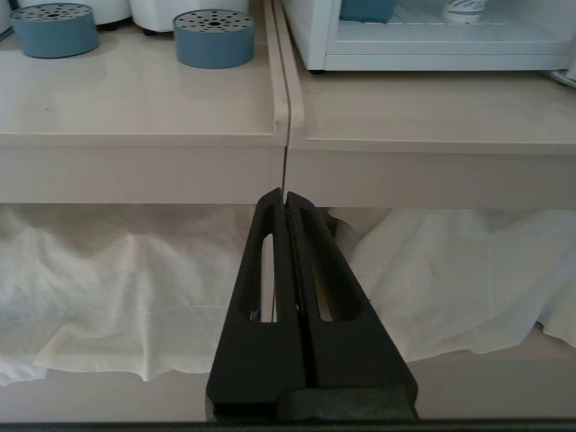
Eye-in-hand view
pixel (390, 203) further than 20 cm from cam
Answer:
yes
need distance pixel (183, 282) to pixel (564, 375)
Roughly is fine. Reply in plain English.
Answer:
Pixel (564, 375) lies at a distance from pixel (183, 282) of about 81 cm.
For this image, determine the depth of pixel (570, 134). Roughly is fine. Reply in plain English.
Answer:
The distance from the camera to pixel (570, 134) comes out to 47 cm.
